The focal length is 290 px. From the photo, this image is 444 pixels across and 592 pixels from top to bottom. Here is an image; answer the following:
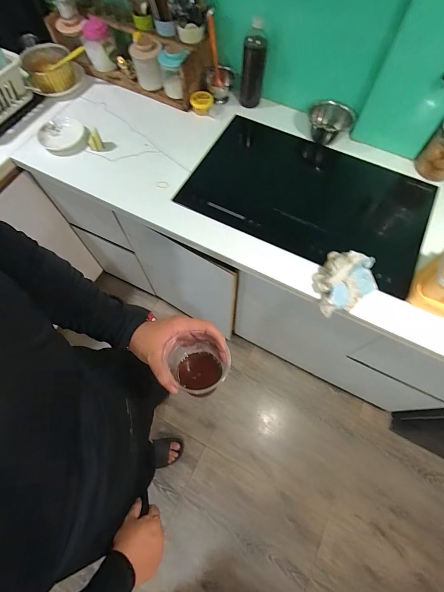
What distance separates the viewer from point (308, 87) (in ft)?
3.73

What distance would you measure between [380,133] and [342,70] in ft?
0.87

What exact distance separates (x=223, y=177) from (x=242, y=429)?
1202mm

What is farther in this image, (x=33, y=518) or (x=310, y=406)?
(x=310, y=406)

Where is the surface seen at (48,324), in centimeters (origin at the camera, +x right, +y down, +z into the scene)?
(-24.4, 4.0, 40.7)

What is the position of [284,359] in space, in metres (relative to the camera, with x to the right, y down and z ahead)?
(0.335, 0.341, 1.559)

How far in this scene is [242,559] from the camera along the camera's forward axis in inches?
49.65

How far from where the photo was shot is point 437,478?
1.40 m

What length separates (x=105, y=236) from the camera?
1.26m

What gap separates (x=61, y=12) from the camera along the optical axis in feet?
3.73

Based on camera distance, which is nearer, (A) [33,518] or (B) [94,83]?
(A) [33,518]

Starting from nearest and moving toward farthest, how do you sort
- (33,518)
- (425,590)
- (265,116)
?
(33,518) → (265,116) → (425,590)

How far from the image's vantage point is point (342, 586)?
1.26m

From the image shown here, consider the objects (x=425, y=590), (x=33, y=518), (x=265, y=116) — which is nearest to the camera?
(x=33, y=518)

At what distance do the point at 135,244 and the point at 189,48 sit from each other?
0.71 metres

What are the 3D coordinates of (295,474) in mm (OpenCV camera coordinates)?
(352, 854, 1390)

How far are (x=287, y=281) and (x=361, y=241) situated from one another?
2.351 ft

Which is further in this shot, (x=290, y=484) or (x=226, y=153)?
(x=290, y=484)

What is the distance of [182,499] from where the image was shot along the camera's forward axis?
4.499ft

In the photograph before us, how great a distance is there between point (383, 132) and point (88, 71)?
1183mm

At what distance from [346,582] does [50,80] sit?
241.0 cm

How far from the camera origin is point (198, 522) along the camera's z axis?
1.33 metres

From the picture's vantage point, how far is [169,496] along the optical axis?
1379 mm
